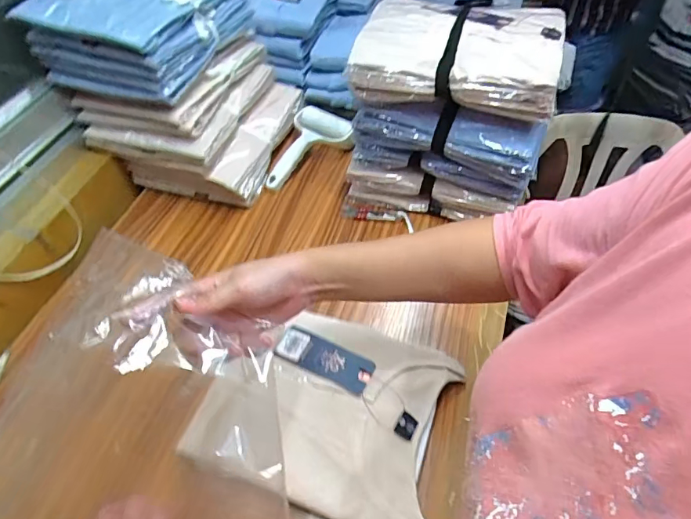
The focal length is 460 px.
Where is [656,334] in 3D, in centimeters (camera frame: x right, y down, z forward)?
(13.7, 3.3, 20.3)

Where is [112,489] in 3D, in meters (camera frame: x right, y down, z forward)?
(-0.258, 0.255, 0.511)

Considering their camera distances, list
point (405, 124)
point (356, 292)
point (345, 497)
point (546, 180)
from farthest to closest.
point (546, 180) → point (405, 124) → point (345, 497) → point (356, 292)

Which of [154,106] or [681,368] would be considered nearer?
[681,368]

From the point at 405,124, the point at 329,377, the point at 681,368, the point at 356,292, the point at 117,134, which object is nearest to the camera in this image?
the point at 681,368

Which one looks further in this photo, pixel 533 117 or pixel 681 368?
pixel 533 117

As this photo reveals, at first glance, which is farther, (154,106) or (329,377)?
(154,106)

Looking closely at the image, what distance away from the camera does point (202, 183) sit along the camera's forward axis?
72.0 centimetres

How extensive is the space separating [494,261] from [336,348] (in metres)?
0.231

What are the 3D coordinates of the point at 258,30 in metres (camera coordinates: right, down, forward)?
(-0.155, -0.409, 0.824)

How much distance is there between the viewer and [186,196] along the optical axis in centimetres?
76.5

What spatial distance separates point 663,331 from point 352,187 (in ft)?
1.909

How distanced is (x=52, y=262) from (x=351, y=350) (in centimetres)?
44.2

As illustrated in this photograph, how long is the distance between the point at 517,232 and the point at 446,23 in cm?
34.7

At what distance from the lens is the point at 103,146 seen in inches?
28.33

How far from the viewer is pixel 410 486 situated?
47.6cm

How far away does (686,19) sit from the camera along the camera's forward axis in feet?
4.946

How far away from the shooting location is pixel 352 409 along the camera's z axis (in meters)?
0.516

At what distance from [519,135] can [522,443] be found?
44.4 cm

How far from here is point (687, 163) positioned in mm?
241

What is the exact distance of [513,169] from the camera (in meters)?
0.610

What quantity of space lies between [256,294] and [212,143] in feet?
1.313

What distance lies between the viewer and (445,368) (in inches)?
21.76
